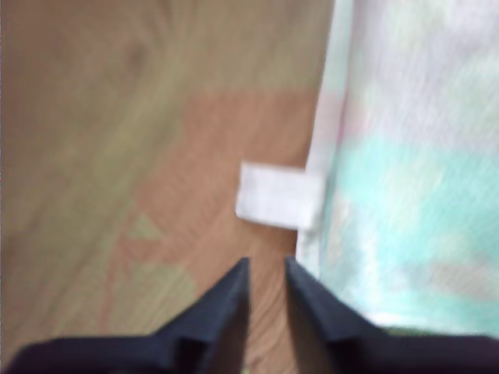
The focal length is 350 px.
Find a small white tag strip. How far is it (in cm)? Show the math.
Position in the image: (277, 196)
Edges: (238, 191), (323, 202)
Size in pixels = sqrt((323 - 238)^2 + (202 - 191)^2) = 86 px
Actual size: about 4.8 cm
Distance from the camera = focal length * actual size / size in pixels = 350 * 4.8 / 86 = 19.5 cm
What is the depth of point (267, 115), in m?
0.202
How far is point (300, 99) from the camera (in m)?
0.198
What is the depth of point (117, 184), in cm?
22.1
